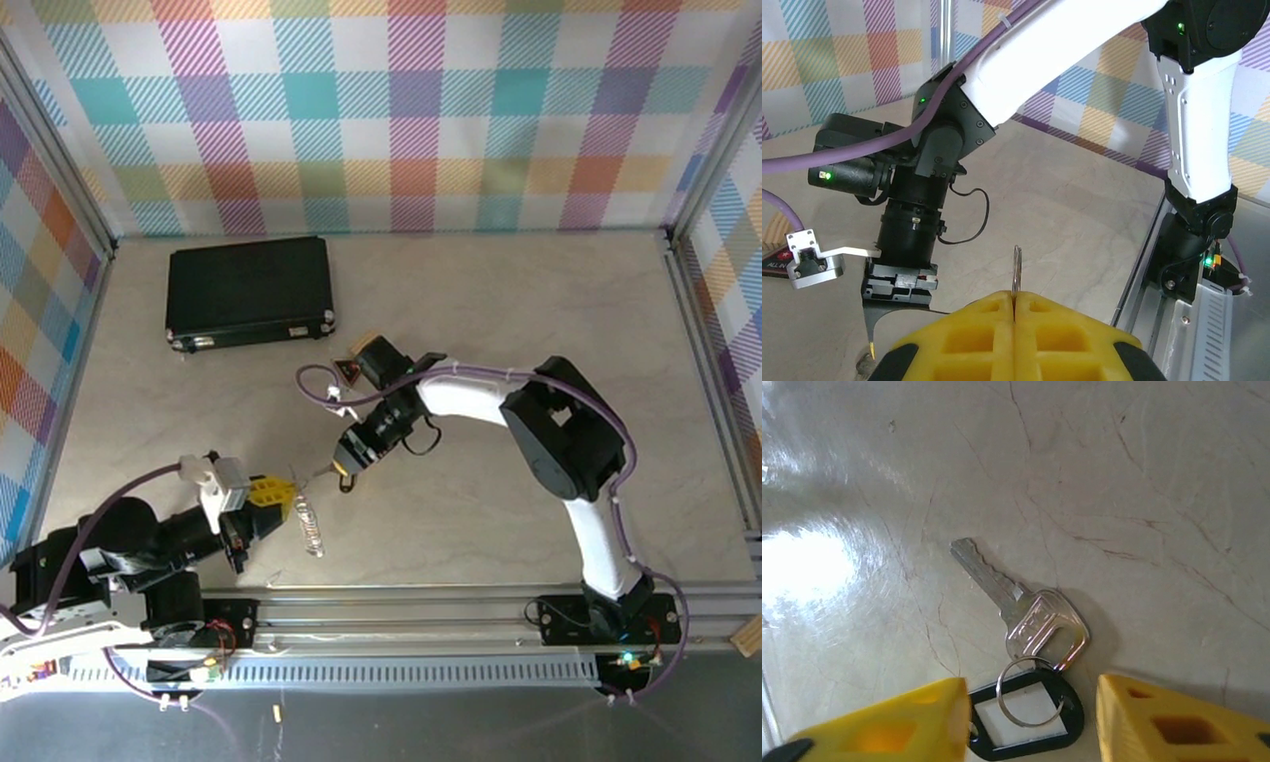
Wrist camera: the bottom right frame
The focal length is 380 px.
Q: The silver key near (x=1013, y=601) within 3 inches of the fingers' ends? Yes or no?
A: Yes.
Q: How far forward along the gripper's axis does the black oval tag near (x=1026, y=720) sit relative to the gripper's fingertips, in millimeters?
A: 10 millimeters.
